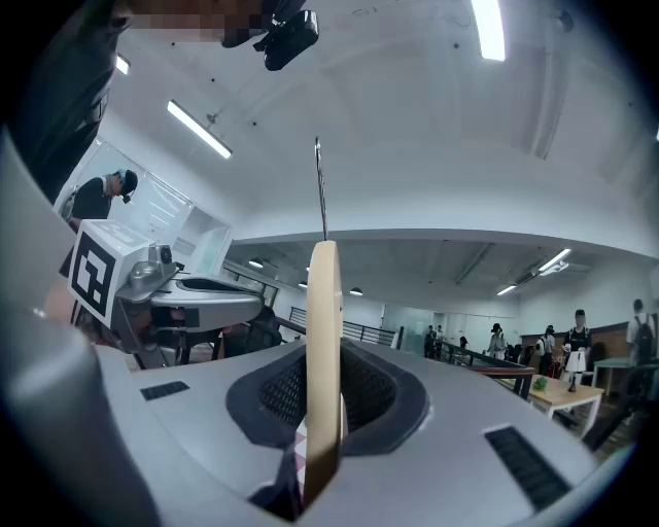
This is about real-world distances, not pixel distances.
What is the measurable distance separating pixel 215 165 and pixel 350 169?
9.309 feet

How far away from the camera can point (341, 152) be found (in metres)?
2.342

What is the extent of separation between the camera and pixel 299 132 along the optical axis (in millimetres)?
2104

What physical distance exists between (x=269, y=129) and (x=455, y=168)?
285.8cm

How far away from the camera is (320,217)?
2.060 metres

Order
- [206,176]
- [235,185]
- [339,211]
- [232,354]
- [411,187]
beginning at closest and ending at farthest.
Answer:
[232,354]
[411,187]
[339,211]
[206,176]
[235,185]

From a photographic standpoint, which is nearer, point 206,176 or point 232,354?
point 232,354

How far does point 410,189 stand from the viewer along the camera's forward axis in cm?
156.1

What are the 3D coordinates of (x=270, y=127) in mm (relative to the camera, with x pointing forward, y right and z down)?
(2046, -1006, -2308)

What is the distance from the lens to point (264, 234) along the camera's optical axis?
2.607 m

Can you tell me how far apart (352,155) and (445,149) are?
1.414 meters

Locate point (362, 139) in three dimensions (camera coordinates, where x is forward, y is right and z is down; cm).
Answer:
(203.8, 51.8, -194.0)

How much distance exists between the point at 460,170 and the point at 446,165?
187 millimetres

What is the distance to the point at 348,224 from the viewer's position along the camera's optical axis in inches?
70.26

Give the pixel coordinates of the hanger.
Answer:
(324, 310)

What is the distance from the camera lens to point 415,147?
5.629 ft

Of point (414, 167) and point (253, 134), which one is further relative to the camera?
point (253, 134)

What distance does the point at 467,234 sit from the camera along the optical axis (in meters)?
1.163
